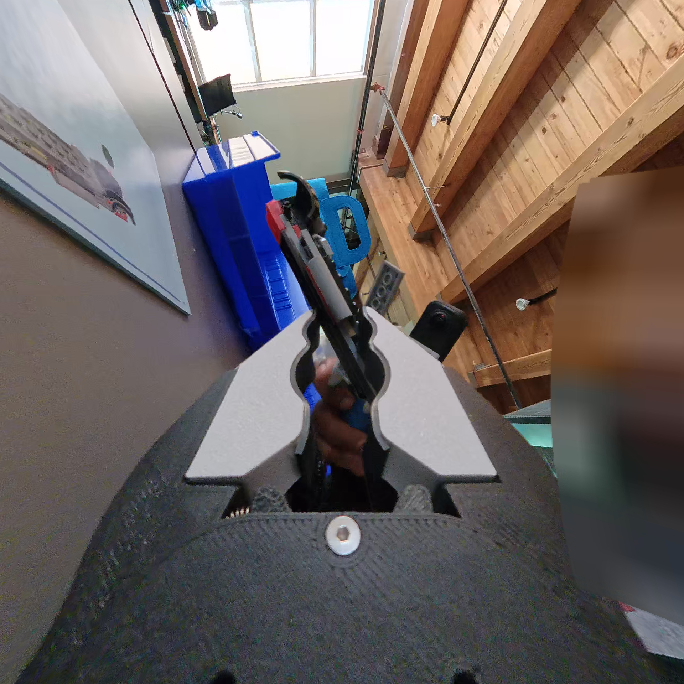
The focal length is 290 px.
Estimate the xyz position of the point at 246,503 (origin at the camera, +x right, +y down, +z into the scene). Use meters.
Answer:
(-0.021, 0.036, 0.064)

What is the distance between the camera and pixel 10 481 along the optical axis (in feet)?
0.190

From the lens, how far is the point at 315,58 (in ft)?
11.553

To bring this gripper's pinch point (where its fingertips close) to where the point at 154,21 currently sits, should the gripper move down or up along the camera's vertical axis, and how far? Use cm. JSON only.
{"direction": "up", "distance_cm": 42.8}

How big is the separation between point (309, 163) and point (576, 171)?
3.943m

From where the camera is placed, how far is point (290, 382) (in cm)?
8.9

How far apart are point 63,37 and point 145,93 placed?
0.150m

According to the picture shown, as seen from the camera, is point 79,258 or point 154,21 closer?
point 79,258

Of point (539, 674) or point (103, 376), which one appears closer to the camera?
point (539, 674)

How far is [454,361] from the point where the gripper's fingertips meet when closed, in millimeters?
4278

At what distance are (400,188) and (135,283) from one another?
546.3cm

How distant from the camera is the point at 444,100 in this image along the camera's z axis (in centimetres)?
353.2

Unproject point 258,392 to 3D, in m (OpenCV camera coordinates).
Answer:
(-0.025, 0.015, 0.085)

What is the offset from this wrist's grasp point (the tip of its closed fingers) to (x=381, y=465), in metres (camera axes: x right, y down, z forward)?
(0.010, 0.049, -0.075)

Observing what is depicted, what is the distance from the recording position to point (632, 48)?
6.044 ft

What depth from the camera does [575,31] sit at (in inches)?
82.63

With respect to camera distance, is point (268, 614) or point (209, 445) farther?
point (209, 445)

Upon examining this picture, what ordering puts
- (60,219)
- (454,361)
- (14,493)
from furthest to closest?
(454,361)
(60,219)
(14,493)

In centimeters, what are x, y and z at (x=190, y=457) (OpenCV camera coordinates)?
(-3.6, 2.7, 6.8)

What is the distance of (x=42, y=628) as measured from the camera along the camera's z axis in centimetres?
5.6

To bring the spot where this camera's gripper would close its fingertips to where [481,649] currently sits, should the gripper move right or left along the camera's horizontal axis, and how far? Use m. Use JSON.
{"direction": "right", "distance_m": 0.019}

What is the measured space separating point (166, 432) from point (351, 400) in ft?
0.600

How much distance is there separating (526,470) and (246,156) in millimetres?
395

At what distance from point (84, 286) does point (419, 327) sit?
0.275 m

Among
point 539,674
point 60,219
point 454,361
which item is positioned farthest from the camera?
point 454,361

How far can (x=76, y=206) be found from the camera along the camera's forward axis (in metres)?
0.101

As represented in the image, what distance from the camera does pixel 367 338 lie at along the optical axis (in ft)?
0.416
